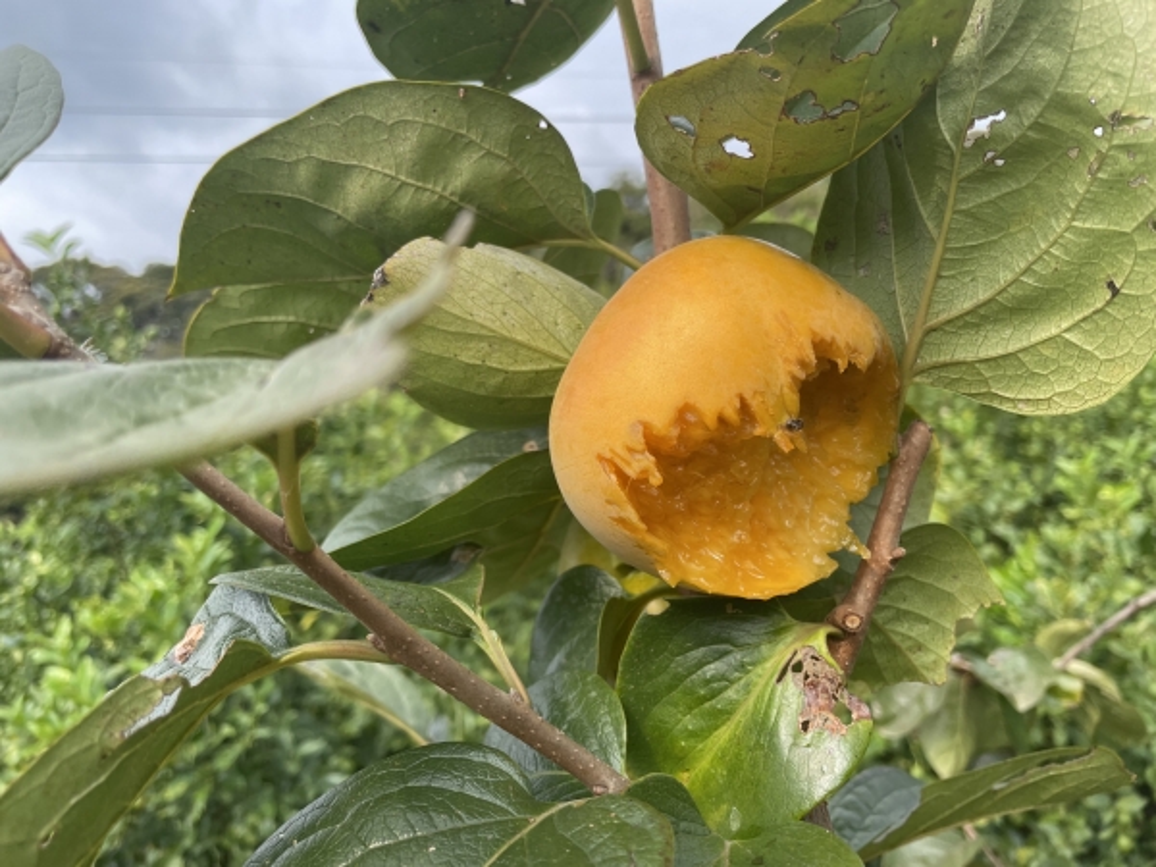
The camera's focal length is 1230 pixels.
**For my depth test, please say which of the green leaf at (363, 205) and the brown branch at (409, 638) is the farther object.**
The green leaf is further away.

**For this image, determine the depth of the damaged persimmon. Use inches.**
I'd estimate 10.0 inches.

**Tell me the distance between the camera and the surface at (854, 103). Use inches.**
The surface at (854, 103) sits about 9.8 inches away.

